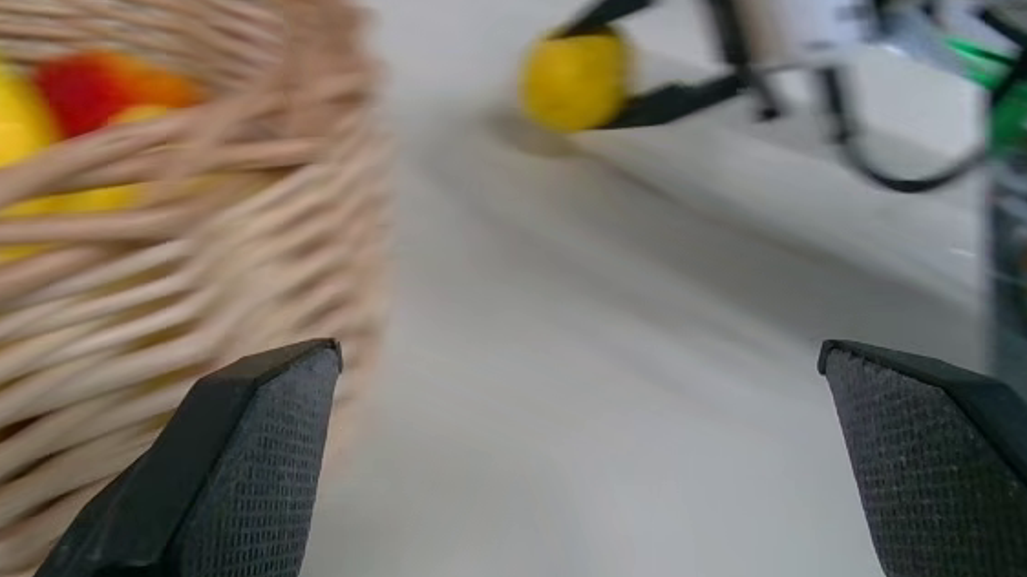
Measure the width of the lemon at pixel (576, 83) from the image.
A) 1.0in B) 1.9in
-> B
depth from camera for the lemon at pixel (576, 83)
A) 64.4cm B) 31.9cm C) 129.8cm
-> B
